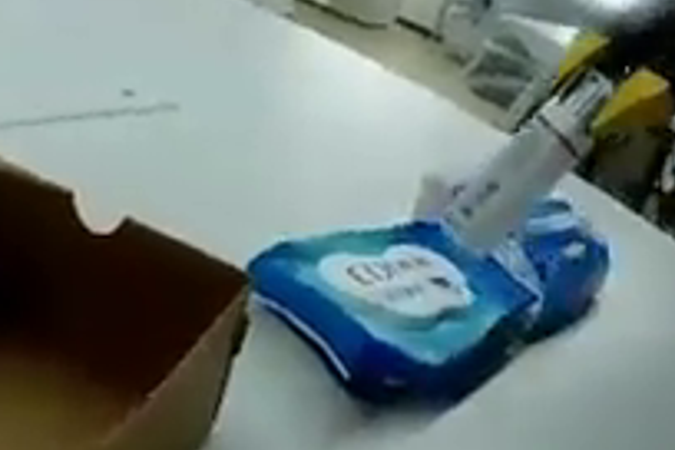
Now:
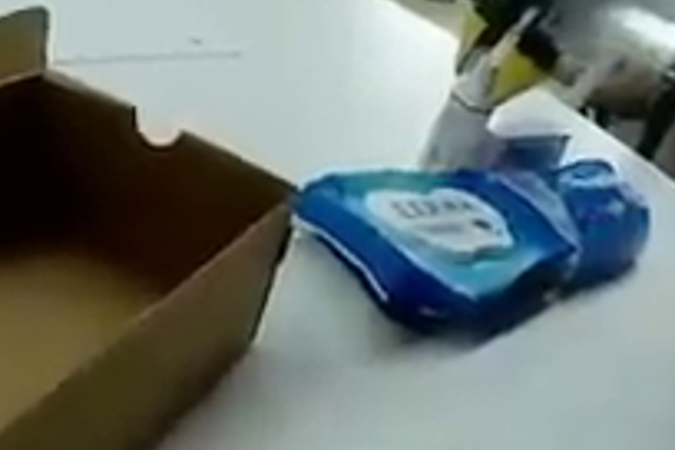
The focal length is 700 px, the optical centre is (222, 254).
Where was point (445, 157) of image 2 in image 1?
[396, 209]
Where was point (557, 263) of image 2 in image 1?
[519, 315]
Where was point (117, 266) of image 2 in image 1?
[62, 356]
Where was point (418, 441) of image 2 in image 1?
out of view
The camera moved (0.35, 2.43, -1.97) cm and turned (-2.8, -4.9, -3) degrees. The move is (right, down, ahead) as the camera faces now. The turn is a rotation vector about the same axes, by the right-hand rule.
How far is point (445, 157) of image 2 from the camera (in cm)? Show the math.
Match in image 1: (396, 209)
Lens distortion: too large to triangulate
Depth by eye ≈ 49.8 cm
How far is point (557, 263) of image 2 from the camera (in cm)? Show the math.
Match in image 1: (519, 315)
Lens distortion: too large to triangulate
Depth by eye ≈ 42.3 cm
